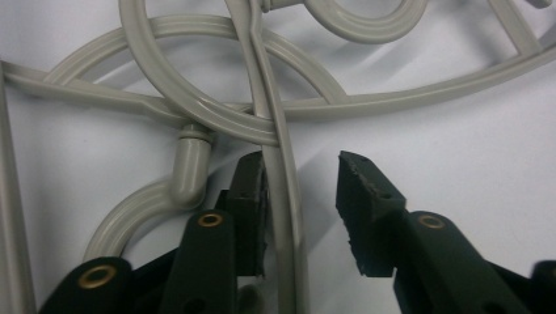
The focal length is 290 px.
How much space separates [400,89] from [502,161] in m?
0.059

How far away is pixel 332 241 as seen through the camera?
115 mm

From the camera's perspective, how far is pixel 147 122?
0.418 ft

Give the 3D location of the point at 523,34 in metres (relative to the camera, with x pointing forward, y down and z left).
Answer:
(0.156, -0.068, -0.135)

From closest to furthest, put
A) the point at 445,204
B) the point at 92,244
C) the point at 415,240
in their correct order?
1. the point at 415,240
2. the point at 92,244
3. the point at 445,204

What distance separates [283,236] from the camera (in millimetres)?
89

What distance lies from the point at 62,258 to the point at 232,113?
0.083 m

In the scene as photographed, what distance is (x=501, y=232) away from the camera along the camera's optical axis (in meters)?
0.123

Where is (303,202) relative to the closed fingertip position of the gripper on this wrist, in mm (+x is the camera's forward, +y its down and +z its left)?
(7, 12, -1)

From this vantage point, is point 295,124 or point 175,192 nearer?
point 175,192

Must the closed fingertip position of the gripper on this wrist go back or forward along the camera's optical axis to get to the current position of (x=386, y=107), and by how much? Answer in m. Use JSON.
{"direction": "forward", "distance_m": 0.020}

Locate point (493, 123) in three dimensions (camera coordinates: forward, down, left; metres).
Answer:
(0.142, -0.017, -0.109)

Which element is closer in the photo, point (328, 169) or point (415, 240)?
point (415, 240)

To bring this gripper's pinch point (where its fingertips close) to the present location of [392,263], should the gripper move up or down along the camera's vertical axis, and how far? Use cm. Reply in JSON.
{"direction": "down", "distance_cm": 2.0}

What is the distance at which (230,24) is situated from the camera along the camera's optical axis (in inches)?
4.88

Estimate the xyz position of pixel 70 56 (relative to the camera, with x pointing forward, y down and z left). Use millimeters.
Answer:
(124, -44, 91)

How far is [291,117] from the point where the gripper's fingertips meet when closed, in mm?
27

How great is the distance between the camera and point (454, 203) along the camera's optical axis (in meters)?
0.125

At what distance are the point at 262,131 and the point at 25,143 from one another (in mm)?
105

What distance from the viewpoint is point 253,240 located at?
0.074m

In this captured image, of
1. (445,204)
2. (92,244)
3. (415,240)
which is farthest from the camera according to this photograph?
(445,204)

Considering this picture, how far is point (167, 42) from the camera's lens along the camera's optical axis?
0.473ft

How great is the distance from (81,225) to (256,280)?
0.072 m

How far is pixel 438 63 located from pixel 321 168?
0.301 ft

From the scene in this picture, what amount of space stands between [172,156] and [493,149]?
15.1 cm

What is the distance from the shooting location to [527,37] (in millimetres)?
155

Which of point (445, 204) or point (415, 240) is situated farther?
point (445, 204)
